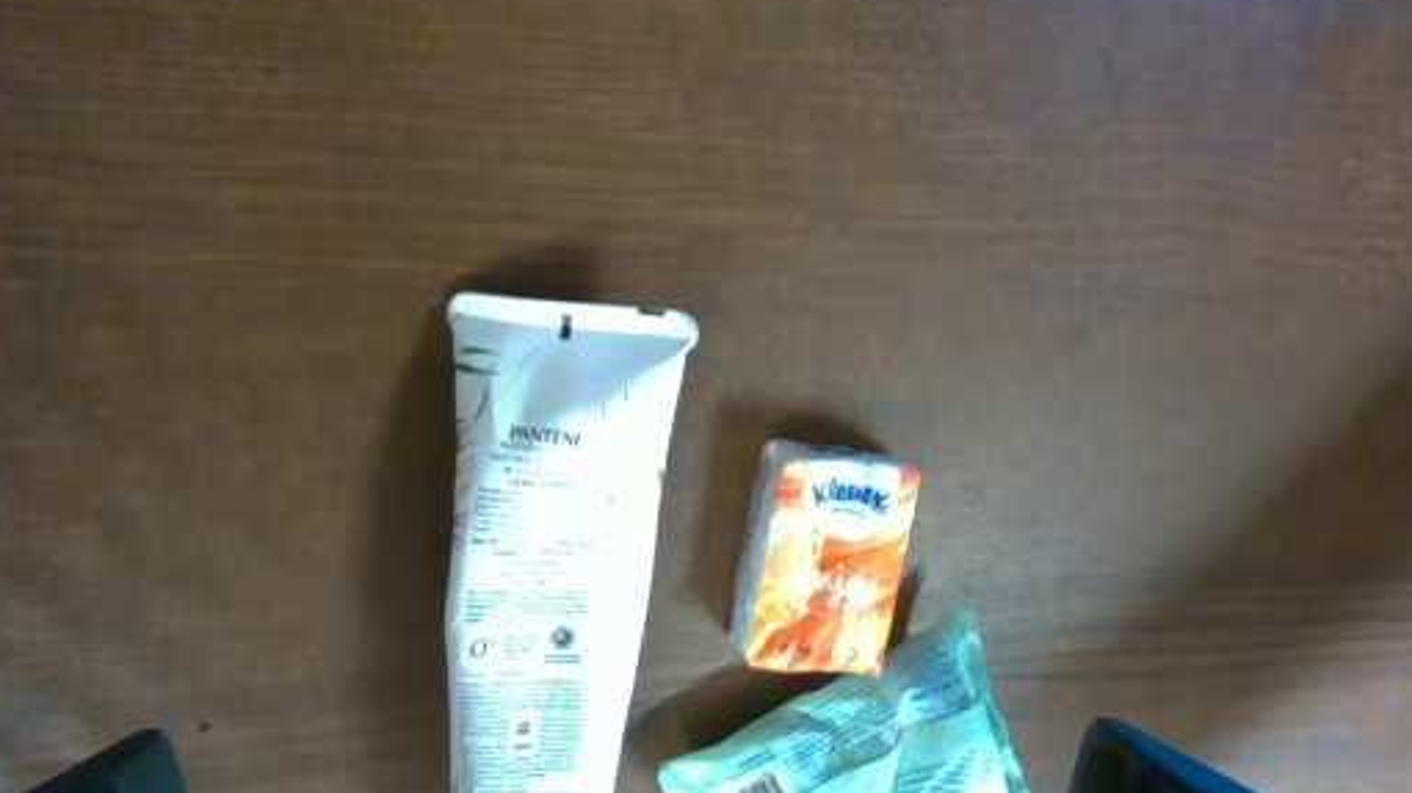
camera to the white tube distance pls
That's 0.263m.
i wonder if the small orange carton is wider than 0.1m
No
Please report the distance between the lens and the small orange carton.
That's 0.293m.
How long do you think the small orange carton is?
I make the small orange carton about 0.077m.
